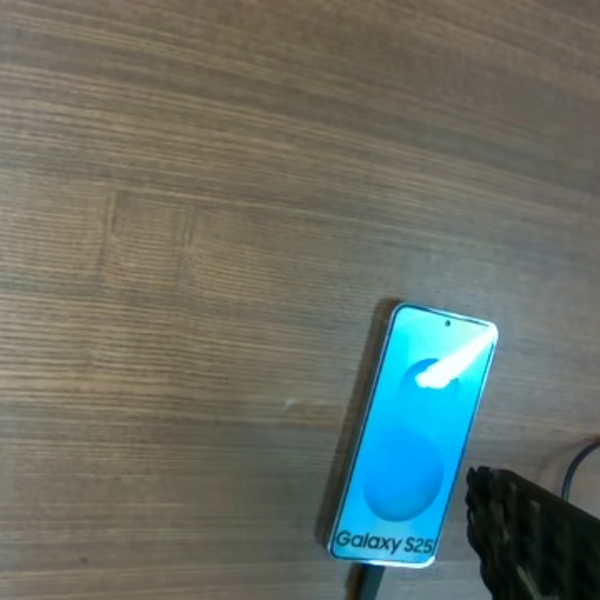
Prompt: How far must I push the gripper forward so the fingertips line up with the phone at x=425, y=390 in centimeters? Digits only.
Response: 17

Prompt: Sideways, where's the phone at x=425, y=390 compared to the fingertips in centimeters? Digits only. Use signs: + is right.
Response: 11

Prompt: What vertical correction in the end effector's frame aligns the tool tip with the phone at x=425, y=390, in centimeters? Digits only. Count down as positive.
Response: 10

